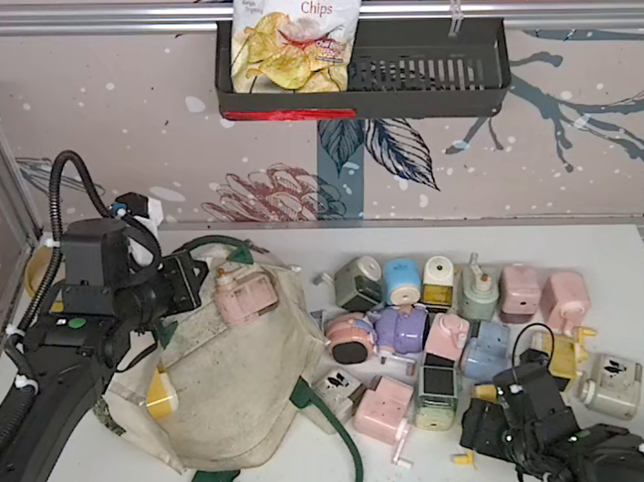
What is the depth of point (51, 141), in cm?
114.2
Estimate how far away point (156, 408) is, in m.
0.951
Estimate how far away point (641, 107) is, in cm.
109.5
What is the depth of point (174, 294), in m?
0.755
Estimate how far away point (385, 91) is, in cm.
107.6
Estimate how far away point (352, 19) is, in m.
0.879
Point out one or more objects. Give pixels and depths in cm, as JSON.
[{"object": "pink square sharpener", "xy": [567, 296], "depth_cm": 103.5}, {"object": "pale green sharpener", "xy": [479, 301], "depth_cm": 104.7}, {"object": "red cassava chips bag", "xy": [296, 12], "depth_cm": 86.3}]
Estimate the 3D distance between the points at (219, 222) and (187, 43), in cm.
36.2
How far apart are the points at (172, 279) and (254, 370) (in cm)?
31.8
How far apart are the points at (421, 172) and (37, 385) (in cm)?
84.4
